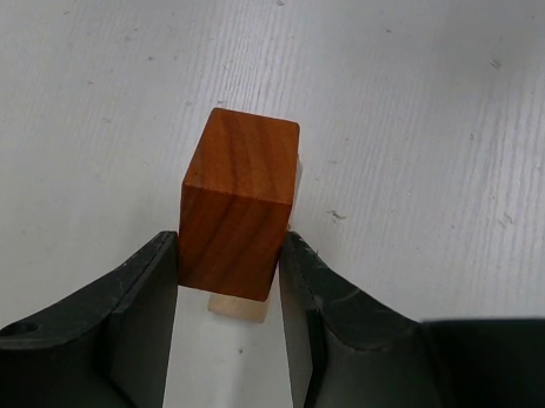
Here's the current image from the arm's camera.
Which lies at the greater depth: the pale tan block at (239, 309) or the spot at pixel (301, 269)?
the pale tan block at (239, 309)
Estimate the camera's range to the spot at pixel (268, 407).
roughly 241 millimeters
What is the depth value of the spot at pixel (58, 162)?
roughly 261 millimeters
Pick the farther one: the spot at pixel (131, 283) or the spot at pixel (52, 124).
the spot at pixel (52, 124)
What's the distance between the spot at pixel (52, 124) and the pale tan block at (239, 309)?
roughly 154 millimeters
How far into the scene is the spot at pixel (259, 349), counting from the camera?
roughly 244 millimeters
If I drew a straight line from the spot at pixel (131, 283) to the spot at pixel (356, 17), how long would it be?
roughly 219 millimeters
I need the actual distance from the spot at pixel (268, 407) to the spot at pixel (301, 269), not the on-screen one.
roughly 161 millimeters
